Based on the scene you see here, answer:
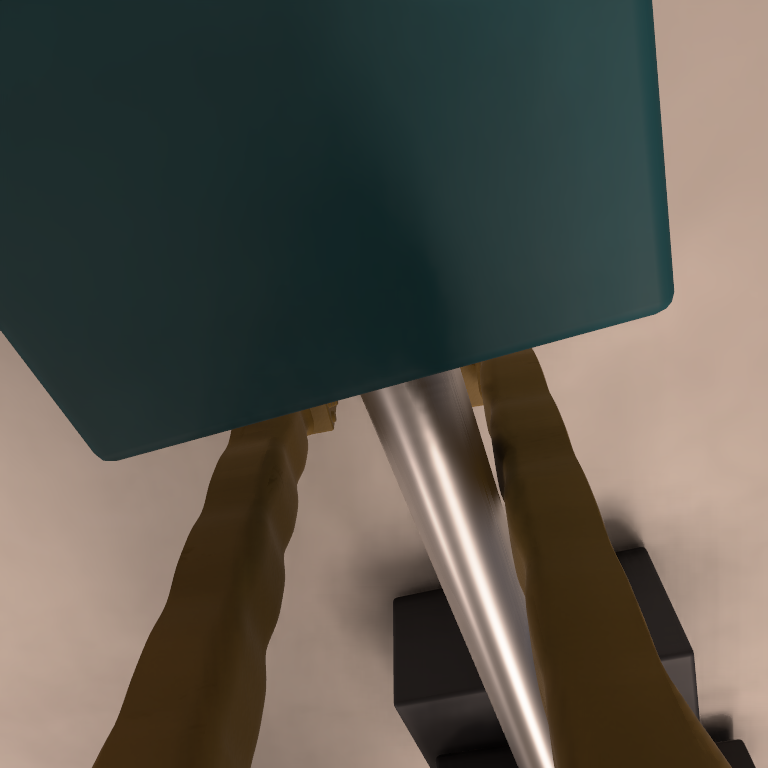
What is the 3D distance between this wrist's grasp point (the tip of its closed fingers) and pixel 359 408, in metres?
0.034

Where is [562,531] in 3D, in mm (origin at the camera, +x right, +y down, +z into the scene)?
(24, 20, 80)

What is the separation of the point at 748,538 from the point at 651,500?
1.76 inches

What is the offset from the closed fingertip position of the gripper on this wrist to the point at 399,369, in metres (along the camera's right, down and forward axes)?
(-0.001, 0.014, -0.116)

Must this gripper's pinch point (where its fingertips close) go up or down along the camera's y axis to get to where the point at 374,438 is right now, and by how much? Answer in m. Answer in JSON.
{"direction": "down", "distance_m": 0.034}

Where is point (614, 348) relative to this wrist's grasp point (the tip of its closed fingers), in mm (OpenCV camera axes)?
(67, 5, 9)

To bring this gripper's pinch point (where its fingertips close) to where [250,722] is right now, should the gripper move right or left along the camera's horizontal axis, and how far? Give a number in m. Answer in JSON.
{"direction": "left", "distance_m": 0.019}

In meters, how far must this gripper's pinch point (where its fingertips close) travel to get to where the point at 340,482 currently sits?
0.066

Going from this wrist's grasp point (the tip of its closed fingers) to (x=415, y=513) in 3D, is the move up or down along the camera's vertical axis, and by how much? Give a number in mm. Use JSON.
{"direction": "down", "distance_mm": 37}

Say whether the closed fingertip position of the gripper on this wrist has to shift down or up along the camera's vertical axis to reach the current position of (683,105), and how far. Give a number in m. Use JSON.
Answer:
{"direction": "up", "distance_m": 0.051}

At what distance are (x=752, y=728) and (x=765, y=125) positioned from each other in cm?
29.1

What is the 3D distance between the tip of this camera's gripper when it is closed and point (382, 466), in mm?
56

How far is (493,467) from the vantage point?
8.17 inches

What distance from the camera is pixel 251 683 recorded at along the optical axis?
7.8cm

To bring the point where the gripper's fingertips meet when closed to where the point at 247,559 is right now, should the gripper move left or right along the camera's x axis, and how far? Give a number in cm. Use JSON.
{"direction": "left", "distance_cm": 2.2}

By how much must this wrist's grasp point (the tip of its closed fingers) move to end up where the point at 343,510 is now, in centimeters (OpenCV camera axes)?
(-1.7, 6.1, 4.6)

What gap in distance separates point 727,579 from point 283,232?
0.253 meters

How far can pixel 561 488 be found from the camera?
8.7 cm

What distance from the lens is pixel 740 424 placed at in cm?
19.7

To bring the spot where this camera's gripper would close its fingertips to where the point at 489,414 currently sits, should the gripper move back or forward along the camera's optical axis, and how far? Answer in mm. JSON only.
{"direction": "back", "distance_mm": 54}
